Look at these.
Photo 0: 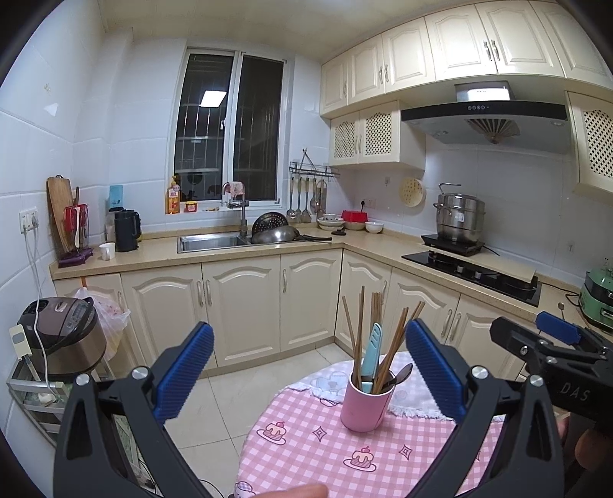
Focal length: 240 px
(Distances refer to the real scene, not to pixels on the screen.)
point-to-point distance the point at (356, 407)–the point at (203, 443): 98.8 cm.
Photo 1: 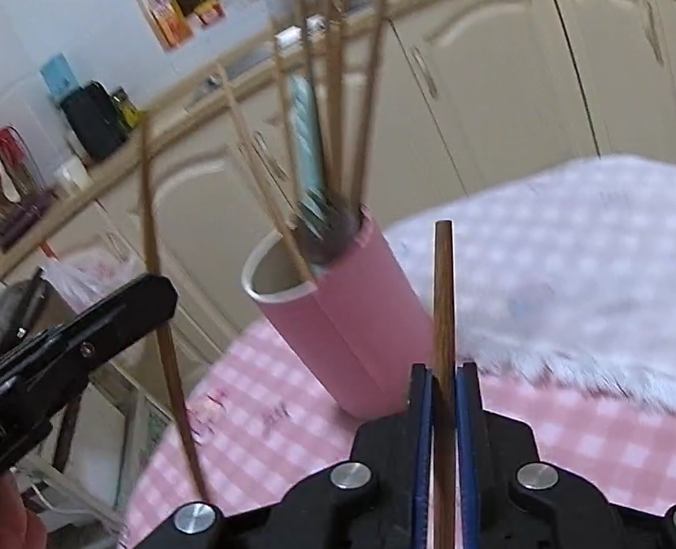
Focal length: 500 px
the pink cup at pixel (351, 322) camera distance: 25.5 cm.
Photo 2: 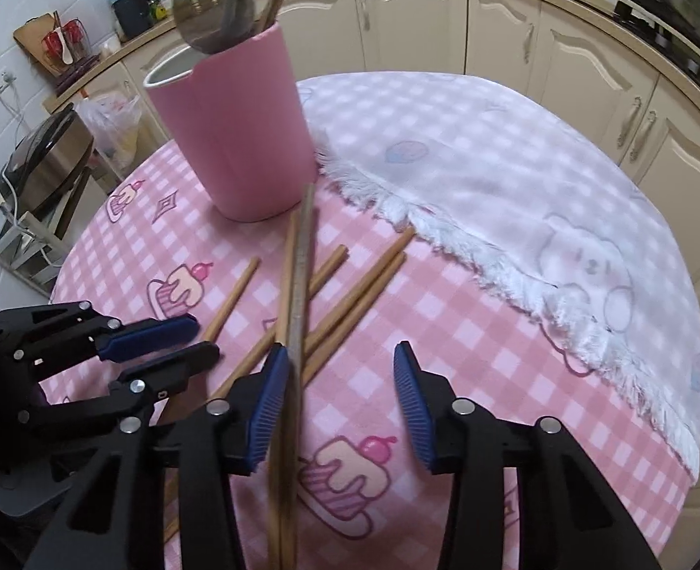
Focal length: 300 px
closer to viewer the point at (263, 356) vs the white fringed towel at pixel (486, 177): The point at (263, 356).
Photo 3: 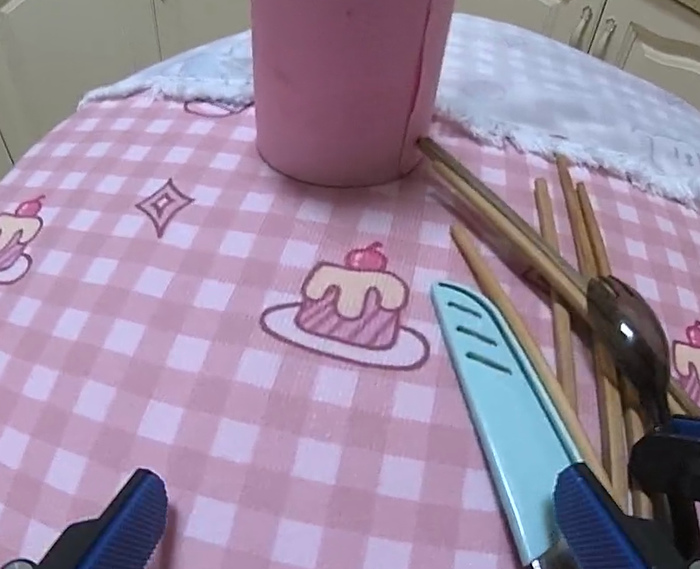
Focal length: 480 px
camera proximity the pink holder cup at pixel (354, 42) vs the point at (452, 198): The pink holder cup at pixel (354, 42).
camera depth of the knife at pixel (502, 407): 13.5 cm.
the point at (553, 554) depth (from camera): 10.6 cm.
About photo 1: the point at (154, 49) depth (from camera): 152.3 cm.
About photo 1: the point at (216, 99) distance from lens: 111.5 cm.
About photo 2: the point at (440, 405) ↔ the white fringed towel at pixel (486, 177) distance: 15.5 cm.
